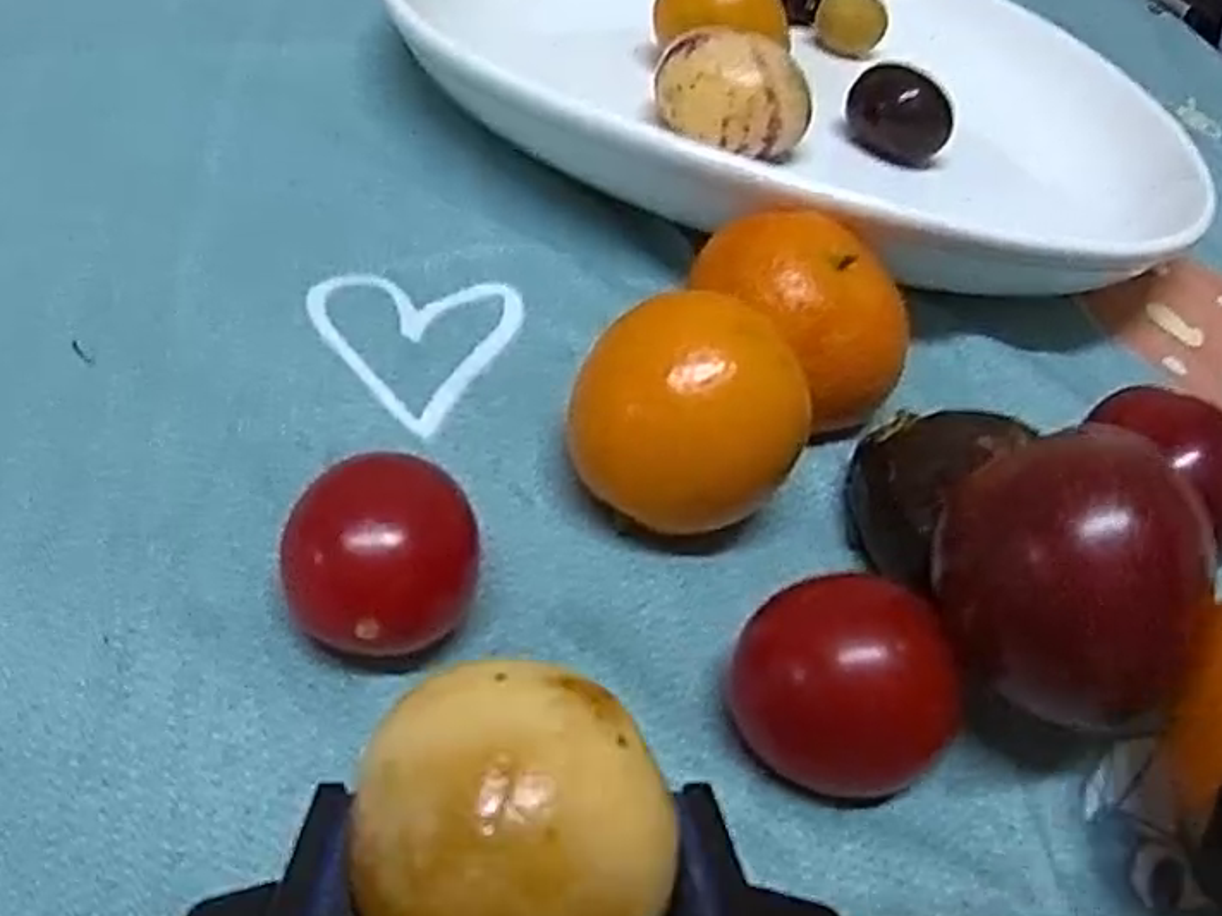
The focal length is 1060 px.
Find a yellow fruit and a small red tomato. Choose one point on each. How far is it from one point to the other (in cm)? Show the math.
Yellow fruit: at (513, 834), depth ~ 9.9 cm
Small red tomato: at (837, 671), depth ~ 13.5 cm
Difference across the image ~ 4.5 cm
Depth difference = 13.5 - 9.9 = 3.6 cm
Straight-line distance = sqrt(difference across the image**2 + depth difference**2) = sqrt(4.5**2 + 3.6**2) = 5.8 cm
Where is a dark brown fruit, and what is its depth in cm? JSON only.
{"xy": [896, 485], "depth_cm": 16.6}
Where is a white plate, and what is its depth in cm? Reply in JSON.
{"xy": [1068, 183], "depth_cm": 28.8}
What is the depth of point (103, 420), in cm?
17.8
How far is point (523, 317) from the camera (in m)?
0.210
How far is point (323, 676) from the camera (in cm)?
14.9
